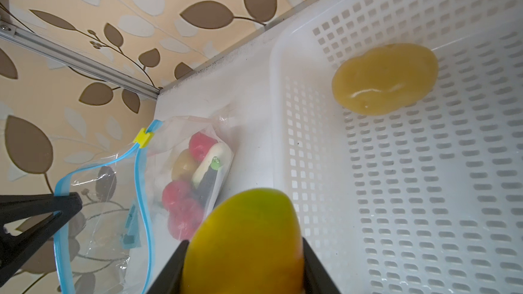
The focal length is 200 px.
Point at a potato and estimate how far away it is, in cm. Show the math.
Pixel: (383, 79)
Endpoints: (374, 48), (397, 109)
Size in pixels = √((397 - 374)² + (109 - 48)²) = 65 px
Actual size ≈ 6.6 cm
Distance = focal length · actual size / size in pixels = 200 · 6.6 / 65 = 20.3 cm
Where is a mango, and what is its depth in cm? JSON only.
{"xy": [243, 272], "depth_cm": 6.7}
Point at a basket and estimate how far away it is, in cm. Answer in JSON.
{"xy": [414, 210], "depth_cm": 20.3}
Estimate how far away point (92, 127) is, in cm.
64.1
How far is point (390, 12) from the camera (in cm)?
19.9
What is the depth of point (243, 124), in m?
0.401
